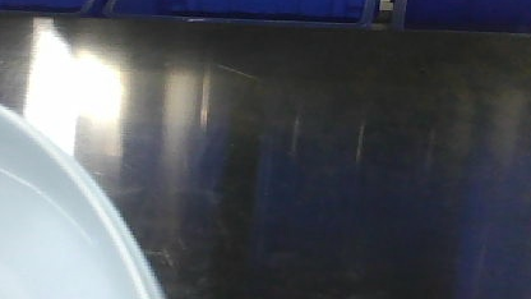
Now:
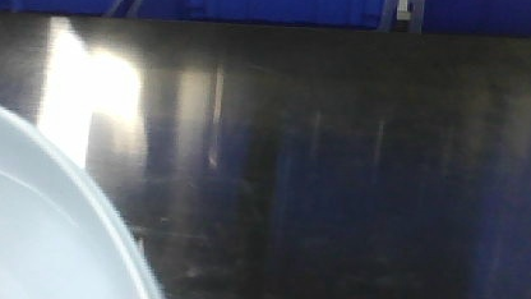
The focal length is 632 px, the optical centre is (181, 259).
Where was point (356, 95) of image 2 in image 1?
[330, 97]
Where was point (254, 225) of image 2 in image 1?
[220, 239]
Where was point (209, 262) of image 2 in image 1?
[172, 281]
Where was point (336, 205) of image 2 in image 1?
[306, 216]
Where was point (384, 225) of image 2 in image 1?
[356, 238]
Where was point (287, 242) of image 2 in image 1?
[254, 257]
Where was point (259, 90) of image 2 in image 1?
[229, 93]
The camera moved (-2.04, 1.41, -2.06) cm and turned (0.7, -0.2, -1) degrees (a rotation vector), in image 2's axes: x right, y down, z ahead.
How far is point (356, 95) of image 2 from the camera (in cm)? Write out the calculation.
In image 1: (330, 97)
Lens distortion: small
Corrected for the turn = (330, 97) rotated by (-0.7, 0.2, 1) degrees = (335, 108)
Disparity in x = 335 - 356 = -21 px
Pixels from centre = 335 - 181 = 154 px
Depth = (focal length · move right - pixels from centre · move ahead) / disparity = (632 · (-2.04) - 154 · (-2.06)) / (-21) = (-1289.28 - (-317.24)) / (-21) = -972.04 / (-21) = 46.3 cm
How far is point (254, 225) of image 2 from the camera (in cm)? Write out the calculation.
In image 1: (220, 239)
Lens distortion: small
Corrected for the turn = (220, 239) rotated by (-0.7, 0.2, 1) degrees = (222, 247)
Disparity in x = 222 - 254 = -32 px
Pixels from centre = 222 - 181 = 41 px
Depth = (focal length · move right - pixels from centre · move ahead) / disparity = (632 · (-2.04) - 41 · (-2.06)) / (-32) = (-1289.28 - (-84.46)) / (-32) = -1204.82 / (-32) = 37.7 cm
